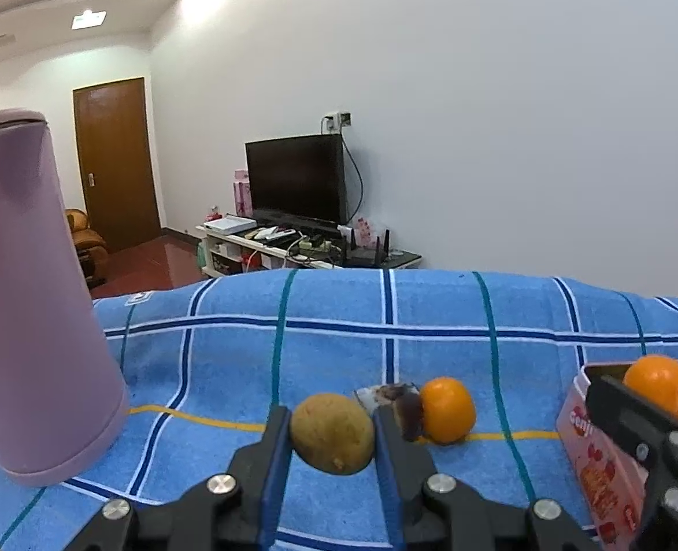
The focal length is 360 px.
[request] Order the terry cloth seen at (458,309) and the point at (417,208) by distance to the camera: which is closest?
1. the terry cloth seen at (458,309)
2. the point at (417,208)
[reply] 1
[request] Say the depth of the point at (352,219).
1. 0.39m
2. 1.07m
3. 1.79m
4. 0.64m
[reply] 3
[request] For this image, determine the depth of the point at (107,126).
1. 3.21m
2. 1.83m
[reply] 1
